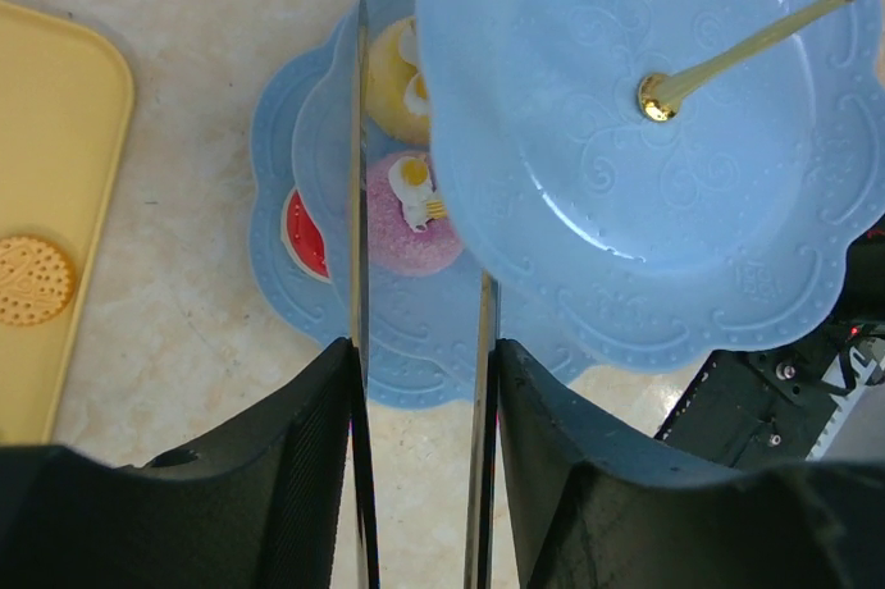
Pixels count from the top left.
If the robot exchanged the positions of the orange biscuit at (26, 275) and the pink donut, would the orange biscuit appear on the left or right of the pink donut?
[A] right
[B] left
A
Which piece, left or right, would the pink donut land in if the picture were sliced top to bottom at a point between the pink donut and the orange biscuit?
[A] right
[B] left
A
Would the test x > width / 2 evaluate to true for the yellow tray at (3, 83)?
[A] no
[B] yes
A
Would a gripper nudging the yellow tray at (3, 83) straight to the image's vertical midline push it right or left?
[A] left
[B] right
B
